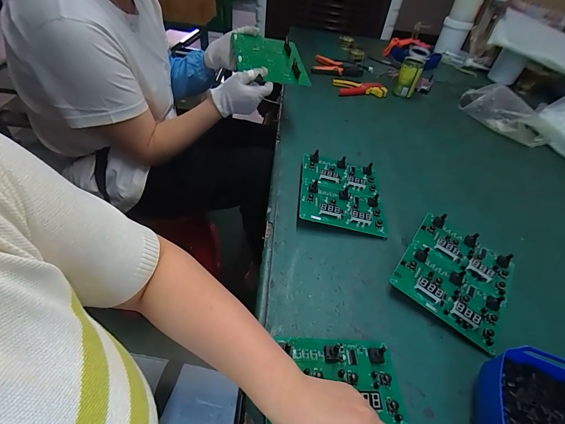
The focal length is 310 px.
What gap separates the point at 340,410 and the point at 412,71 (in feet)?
3.128

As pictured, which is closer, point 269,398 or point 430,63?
point 269,398

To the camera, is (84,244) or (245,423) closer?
(84,244)

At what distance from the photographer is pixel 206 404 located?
1.333ft

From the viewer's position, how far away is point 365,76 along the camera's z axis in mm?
1134

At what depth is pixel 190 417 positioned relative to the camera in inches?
15.57

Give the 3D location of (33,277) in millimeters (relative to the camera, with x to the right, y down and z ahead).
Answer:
(-152, 40, 190)

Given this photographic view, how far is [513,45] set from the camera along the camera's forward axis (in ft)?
3.474

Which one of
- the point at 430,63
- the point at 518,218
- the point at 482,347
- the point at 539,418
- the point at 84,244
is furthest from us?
the point at 430,63

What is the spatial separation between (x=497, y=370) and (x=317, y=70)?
1001 mm

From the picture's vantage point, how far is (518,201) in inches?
26.65

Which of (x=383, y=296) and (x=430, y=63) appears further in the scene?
(x=430, y=63)

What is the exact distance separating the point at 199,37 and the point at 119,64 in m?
1.660

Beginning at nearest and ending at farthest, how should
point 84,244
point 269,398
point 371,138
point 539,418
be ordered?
point 84,244
point 269,398
point 539,418
point 371,138

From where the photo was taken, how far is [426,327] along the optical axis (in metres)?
0.453

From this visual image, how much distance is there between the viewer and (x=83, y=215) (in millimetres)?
246

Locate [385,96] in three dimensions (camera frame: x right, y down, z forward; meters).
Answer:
(0.330, -0.369, 0.995)

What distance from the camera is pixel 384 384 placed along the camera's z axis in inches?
15.01

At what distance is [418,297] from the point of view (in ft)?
1.528

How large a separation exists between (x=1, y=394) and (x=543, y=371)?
0.511 metres

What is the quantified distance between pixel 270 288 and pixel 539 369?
0.350 m

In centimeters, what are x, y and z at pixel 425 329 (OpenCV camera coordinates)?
(20.7, 17.1, 45.0)

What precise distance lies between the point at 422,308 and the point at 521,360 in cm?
12.4
